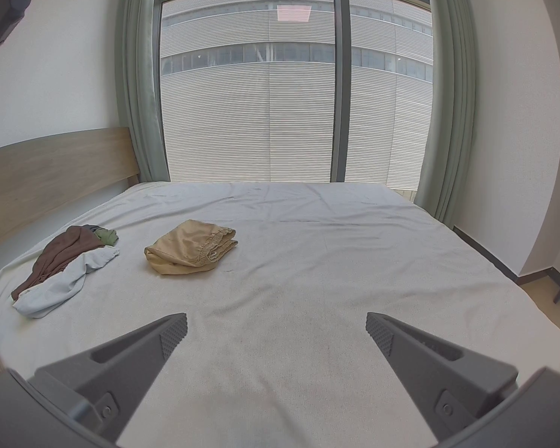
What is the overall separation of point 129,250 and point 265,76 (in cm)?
139.8

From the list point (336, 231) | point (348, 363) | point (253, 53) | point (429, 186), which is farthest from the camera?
point (429, 186)

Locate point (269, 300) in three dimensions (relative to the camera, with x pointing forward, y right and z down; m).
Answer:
(0.416, -0.023, 0.170)

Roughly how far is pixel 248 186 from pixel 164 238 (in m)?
0.76

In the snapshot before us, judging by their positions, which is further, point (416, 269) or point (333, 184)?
point (333, 184)

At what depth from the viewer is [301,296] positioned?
0.42 meters

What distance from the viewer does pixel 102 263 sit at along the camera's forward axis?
1.569ft

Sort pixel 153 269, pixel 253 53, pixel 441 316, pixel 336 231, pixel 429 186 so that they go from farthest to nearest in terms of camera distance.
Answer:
pixel 429 186 > pixel 253 53 > pixel 336 231 > pixel 153 269 > pixel 441 316

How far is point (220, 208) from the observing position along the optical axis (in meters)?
0.90

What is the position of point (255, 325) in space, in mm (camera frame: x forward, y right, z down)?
(357, -47, 201)

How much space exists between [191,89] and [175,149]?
0.49m

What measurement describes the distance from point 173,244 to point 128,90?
1.42m

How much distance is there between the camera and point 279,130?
4.502 ft

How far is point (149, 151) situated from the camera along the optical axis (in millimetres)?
1257

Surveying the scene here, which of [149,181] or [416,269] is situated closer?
[416,269]

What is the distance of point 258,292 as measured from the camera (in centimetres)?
43.8

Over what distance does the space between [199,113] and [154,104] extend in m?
0.35

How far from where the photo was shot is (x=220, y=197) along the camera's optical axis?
40.65 inches

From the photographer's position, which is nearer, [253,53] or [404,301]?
[404,301]

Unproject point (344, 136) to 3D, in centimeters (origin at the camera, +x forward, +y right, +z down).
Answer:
(127.4, 46.4, -61.8)

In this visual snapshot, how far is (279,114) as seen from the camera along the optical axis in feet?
4.35

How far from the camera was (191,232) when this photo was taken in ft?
2.03

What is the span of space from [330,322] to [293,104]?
1.43 m
